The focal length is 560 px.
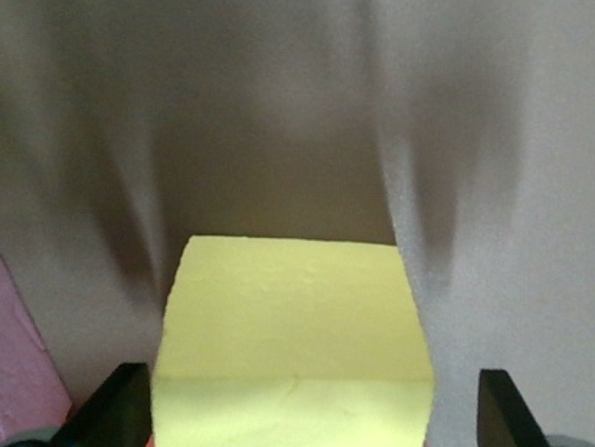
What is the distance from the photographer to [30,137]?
0.157 m

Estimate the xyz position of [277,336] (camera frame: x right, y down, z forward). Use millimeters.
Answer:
(-4, 25, 129)

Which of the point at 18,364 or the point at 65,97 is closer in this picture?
the point at 65,97

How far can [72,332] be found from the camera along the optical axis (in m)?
0.187

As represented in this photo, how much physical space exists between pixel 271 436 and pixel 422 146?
0.277ft

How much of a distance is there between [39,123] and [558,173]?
14.6cm

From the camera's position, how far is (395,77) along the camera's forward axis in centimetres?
14.6

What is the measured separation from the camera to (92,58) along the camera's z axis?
0.480 ft

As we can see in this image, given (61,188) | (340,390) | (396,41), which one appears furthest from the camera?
(61,188)

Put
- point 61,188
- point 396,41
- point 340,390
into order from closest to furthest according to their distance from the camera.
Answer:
point 340,390 < point 396,41 < point 61,188

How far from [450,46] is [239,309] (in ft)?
0.282

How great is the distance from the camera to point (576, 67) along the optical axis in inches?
5.62

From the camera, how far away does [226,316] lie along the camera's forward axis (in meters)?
0.135

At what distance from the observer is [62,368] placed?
7.62 inches

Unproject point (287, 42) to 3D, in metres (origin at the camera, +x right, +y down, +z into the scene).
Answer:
(-0.002, -0.047, 0.143)

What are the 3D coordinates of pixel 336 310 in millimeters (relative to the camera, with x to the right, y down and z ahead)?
(10, 21, 137)

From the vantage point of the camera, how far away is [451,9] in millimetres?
137

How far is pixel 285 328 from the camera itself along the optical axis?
131mm

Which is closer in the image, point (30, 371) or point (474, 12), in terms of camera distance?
point (474, 12)

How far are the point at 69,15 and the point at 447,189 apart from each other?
0.111 metres

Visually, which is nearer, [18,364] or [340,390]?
[340,390]

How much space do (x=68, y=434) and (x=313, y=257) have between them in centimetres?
7.2
